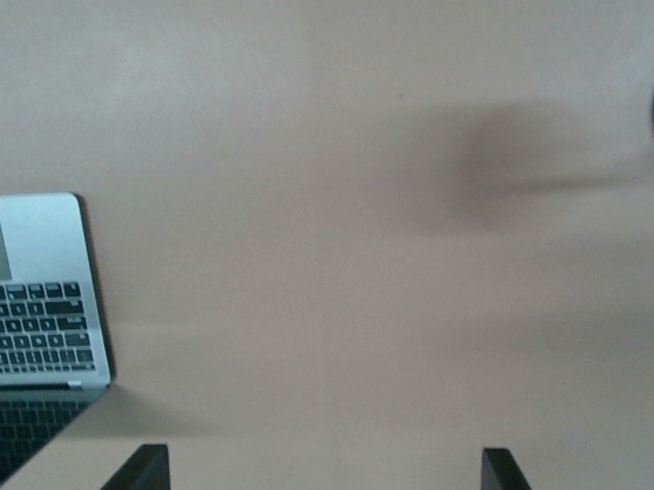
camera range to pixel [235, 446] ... 24 in.
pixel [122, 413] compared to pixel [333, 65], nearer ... Pixel [333, 65].
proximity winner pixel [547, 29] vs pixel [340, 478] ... Pixel [547, 29].
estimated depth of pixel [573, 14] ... 19 in.
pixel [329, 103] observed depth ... 20 in.
